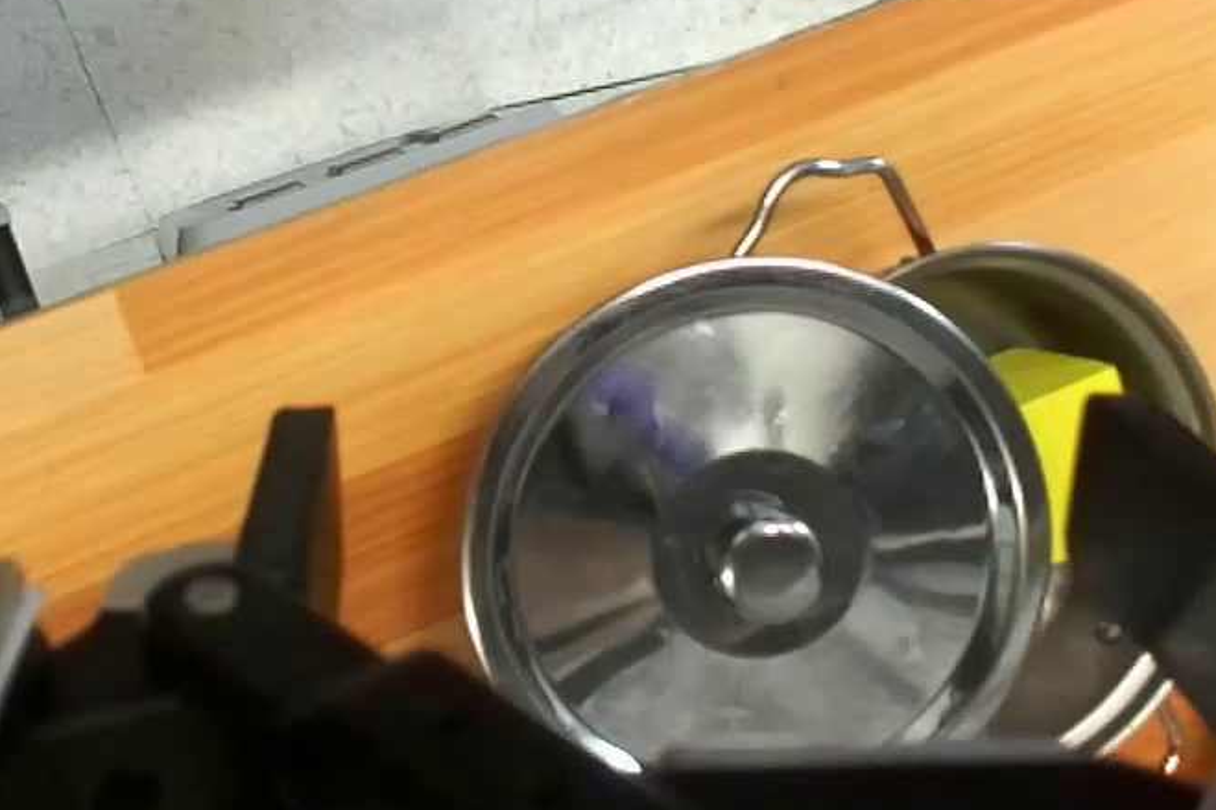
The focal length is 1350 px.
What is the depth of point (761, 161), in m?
0.26
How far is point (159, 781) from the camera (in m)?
0.10
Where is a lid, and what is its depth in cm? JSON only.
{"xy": [757, 536], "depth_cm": 22.4}
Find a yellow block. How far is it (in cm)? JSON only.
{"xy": [1052, 379], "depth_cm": 24.6}
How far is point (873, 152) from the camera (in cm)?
26.3
